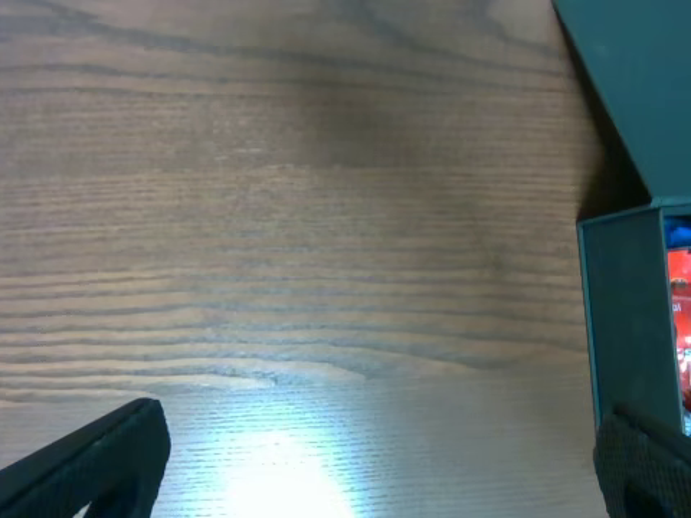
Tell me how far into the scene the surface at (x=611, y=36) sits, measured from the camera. 30.7 centimetres
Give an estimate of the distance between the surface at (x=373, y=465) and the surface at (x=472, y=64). 28.5 centimetres
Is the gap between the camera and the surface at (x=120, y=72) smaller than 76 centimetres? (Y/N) Y
